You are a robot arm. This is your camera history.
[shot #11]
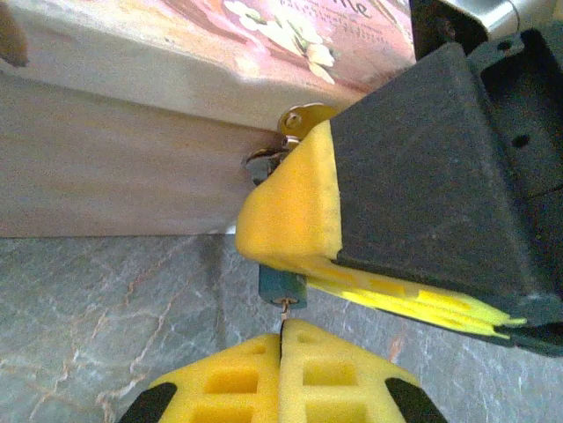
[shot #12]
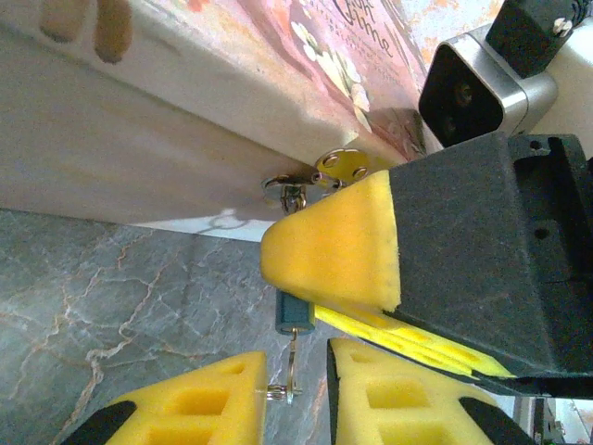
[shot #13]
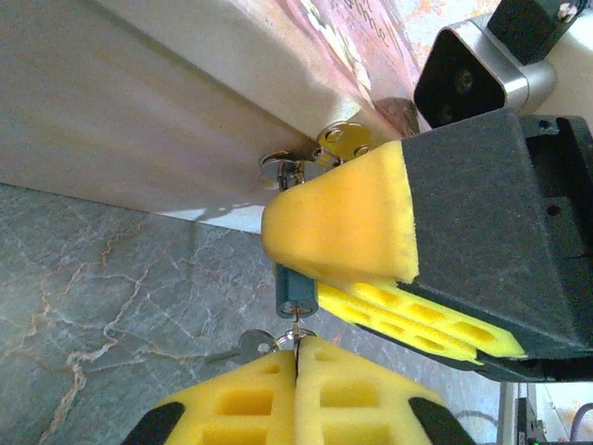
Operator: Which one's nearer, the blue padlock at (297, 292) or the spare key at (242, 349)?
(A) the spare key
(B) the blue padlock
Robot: (B)
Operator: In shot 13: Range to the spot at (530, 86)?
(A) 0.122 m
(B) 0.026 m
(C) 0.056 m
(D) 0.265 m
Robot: (A)
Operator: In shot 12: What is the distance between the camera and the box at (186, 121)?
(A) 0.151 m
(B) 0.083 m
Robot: (B)
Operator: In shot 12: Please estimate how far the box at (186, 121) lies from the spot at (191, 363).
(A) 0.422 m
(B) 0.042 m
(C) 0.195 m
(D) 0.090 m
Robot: (D)
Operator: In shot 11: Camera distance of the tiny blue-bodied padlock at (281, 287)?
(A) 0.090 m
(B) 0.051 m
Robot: (A)
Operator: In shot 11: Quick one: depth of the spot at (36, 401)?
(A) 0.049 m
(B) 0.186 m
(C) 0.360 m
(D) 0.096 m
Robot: (D)
